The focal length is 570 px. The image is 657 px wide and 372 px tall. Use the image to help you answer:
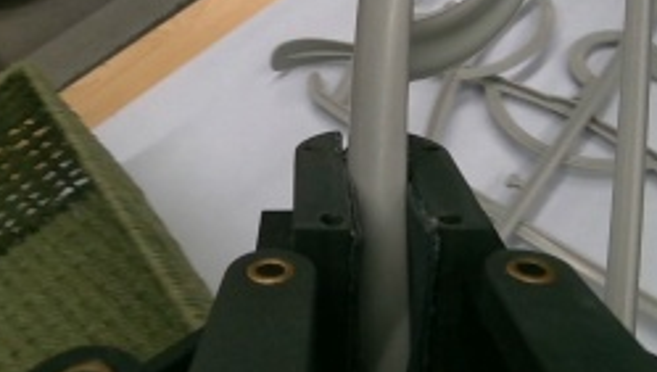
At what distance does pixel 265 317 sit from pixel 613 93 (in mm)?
395

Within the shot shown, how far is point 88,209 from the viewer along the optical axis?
0.415m

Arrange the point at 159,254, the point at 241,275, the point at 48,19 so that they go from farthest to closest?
the point at 48,19
the point at 159,254
the point at 241,275

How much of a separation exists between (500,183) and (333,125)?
12.6 cm

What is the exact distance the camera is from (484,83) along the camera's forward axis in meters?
0.410

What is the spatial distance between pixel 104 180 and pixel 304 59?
8.85 inches

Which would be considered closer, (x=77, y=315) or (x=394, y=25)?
(x=394, y=25)

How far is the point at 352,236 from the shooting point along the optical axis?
0.080m

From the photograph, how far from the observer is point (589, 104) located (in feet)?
1.242

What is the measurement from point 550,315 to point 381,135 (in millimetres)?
37

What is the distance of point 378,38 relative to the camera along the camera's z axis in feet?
0.303

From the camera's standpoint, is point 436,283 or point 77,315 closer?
point 436,283

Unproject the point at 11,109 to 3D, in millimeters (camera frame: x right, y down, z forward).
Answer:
(-203, -49, 355)

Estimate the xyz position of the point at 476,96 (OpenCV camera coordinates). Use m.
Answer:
(0.106, -0.065, 0.414)

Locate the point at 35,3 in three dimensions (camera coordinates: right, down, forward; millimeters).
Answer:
(-899, -558, 1683)

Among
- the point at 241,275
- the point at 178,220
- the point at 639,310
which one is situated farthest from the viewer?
the point at 178,220

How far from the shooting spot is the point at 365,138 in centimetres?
9.1

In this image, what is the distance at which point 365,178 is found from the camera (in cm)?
9.0

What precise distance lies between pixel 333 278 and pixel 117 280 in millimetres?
332

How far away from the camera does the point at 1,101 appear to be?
13.68 inches

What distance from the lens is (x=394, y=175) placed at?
3.56 inches

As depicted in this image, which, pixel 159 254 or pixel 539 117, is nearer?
pixel 159 254

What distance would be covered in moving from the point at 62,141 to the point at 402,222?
36.3 centimetres
